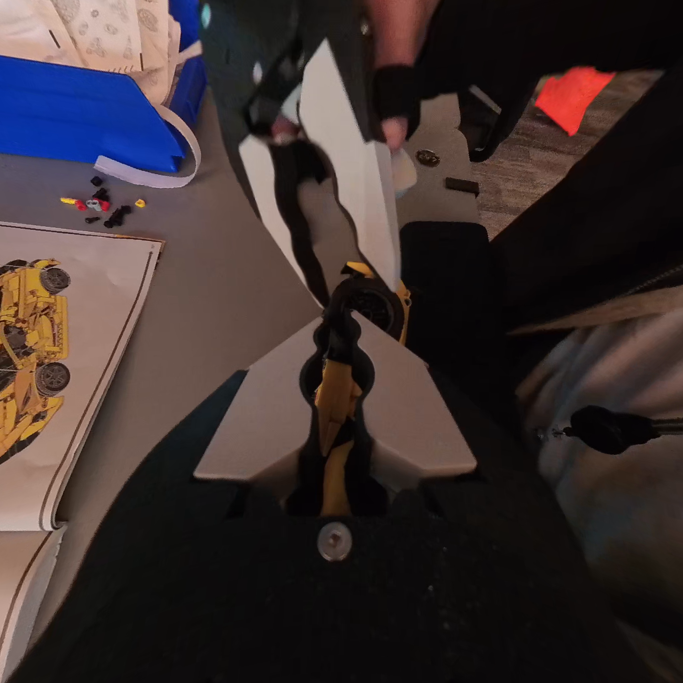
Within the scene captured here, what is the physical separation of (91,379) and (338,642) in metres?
0.29

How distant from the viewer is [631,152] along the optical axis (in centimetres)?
18.7

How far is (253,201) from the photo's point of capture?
0.561 ft

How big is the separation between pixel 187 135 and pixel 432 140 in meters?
0.33

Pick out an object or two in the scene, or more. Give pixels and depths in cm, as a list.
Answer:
- open instruction booklet (74, 332): 25.6 cm
- black wheel (373, 306): 15.9 cm
- grey table (207, 258): 30.3 cm
- blue bin (81, 114): 27.3 cm

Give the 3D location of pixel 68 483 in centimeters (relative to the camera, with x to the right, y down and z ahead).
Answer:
(-20.9, 10.9, 21.9)

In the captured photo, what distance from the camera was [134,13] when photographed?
27.8 cm

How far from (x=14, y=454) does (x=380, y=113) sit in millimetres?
328

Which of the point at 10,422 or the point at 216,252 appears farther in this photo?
the point at 216,252

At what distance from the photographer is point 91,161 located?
32.4cm

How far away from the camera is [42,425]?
0.22 m

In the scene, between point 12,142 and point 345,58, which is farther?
point 12,142

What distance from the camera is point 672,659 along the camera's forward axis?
157 millimetres

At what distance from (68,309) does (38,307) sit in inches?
0.95

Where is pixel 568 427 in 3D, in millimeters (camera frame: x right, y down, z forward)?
(166, 63, 209)

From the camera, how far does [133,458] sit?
0.756ft

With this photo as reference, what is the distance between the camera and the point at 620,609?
179 millimetres

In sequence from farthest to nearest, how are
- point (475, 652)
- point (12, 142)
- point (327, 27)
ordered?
point (12, 142), point (327, 27), point (475, 652)
